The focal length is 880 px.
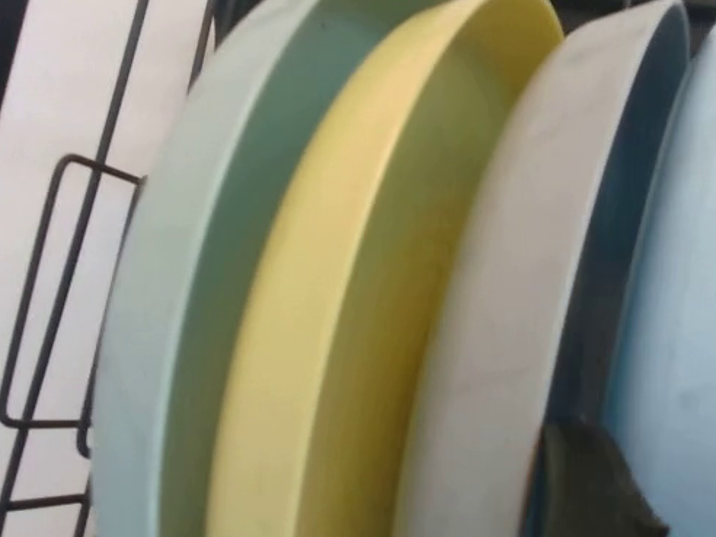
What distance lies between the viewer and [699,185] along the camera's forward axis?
0.120 m

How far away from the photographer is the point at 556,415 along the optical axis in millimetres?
109

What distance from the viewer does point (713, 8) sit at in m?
0.301

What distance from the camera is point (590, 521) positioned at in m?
0.082

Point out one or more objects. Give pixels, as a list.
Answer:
- green plate (184, 313)
- grey-blue plate (504, 300)
- yellow plate (358, 344)

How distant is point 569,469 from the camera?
94 millimetres
